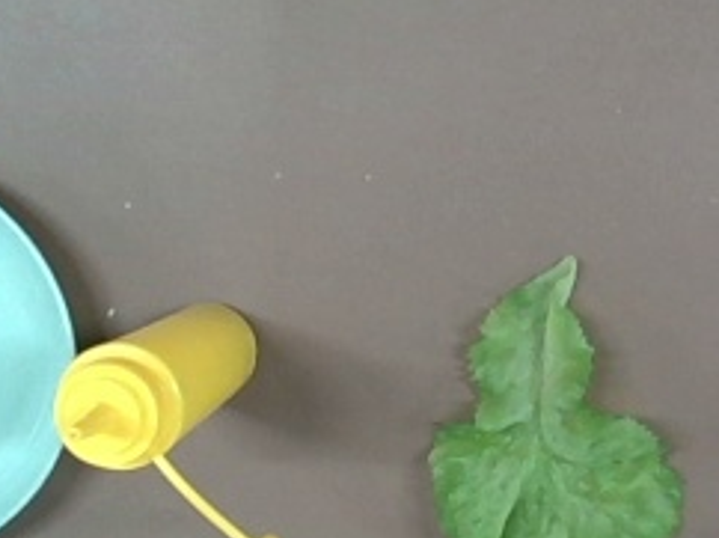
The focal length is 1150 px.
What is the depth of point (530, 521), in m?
0.559
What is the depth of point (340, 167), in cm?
54.9
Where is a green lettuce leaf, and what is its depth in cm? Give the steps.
Location: (557, 488)
Edges: (434, 497), (609, 414)
Apparent span = sqrt((609 - 434)^2 + (497 - 414)^2) = 194 px
Actual span ≈ 9.3 cm
Depth = focal length * actual span / apparent span = 1150 * 9.3 / 194 = 55.1 cm
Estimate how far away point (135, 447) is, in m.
0.412
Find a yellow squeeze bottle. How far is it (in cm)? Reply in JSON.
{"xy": [147, 384], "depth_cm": 41.2}
